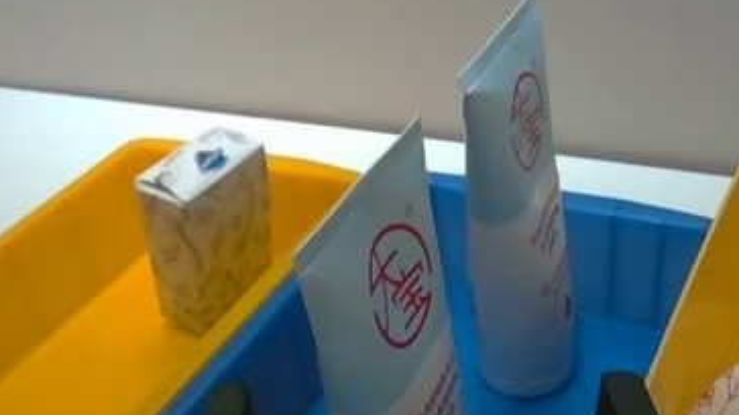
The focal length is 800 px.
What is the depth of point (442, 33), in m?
0.527
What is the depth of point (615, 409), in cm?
17.2
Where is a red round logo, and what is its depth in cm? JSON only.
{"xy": [400, 267], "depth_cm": 22.9}
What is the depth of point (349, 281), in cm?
20.9
